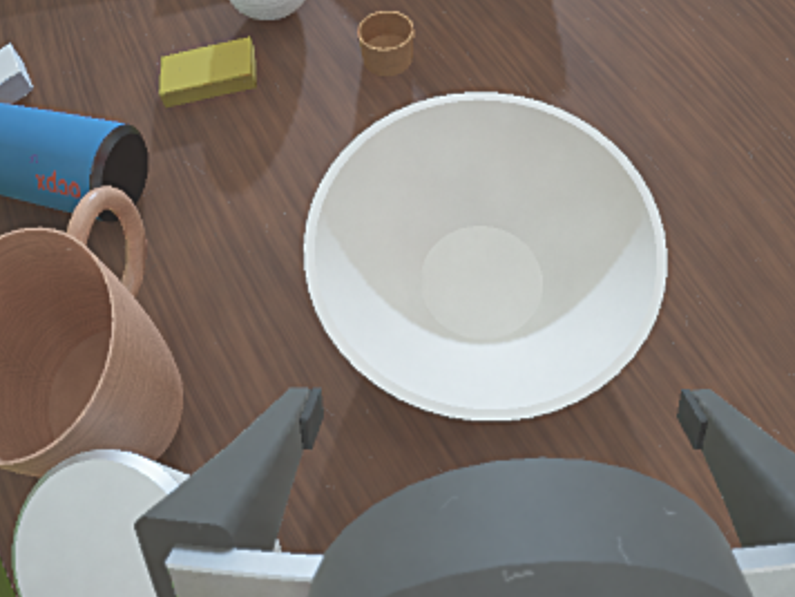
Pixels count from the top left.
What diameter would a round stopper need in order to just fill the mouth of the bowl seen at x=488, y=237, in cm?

roughly 14.9 cm

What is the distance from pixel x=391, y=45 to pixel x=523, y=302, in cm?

roughly 17.9 cm

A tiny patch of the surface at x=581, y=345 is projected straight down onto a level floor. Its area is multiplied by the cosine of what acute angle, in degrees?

roughly 46°

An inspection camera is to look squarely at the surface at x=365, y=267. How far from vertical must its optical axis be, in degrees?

roughly 45°

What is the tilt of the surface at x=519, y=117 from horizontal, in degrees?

roughly 56°

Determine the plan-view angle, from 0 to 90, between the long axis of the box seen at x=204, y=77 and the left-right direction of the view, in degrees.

roughly 10°

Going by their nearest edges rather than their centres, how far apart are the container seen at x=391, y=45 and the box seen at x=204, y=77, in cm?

roughly 6.5 cm

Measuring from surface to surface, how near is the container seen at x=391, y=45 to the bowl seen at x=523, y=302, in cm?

roughly 6.7 cm

